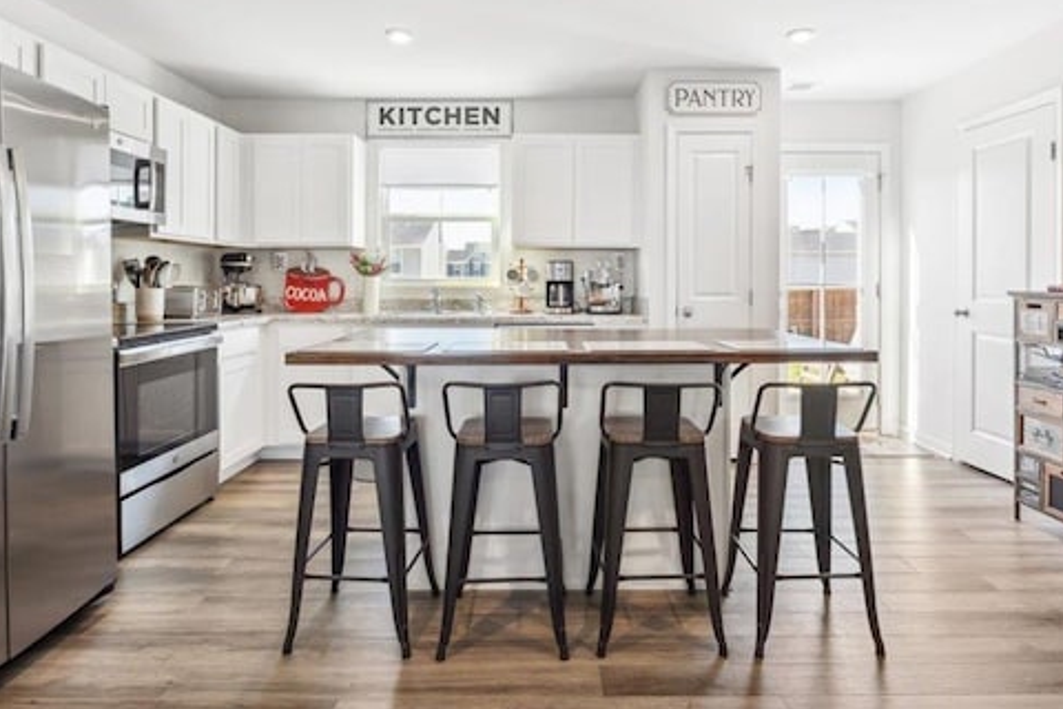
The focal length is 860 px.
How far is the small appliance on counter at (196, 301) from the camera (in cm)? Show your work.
Edges: (165, 301), (220, 301)
True size ≈ 30.5 cm
Size in the image = 220 − 165 = 55 px
Depth = focal length × true size ÷ size in the image = 860 × 30.5 ÷ 55 = 476.9 cm
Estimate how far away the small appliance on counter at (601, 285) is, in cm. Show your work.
Edges: (614, 256), (614, 314)
True size ≈ 39.9 cm
Size in the image = 314 − 256 = 58 px
Depth = focal length × true size ÷ size in the image = 860 × 39.9 ÷ 58 = 591.6 cm
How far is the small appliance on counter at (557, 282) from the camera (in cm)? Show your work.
Edges: (561, 259), (561, 312)
True size ≈ 36.7 cm
Size in the image = 312 − 259 = 53 px
Depth = focal length × true size ÷ size in the image = 860 × 36.7 ÷ 53 = 595.5 cm
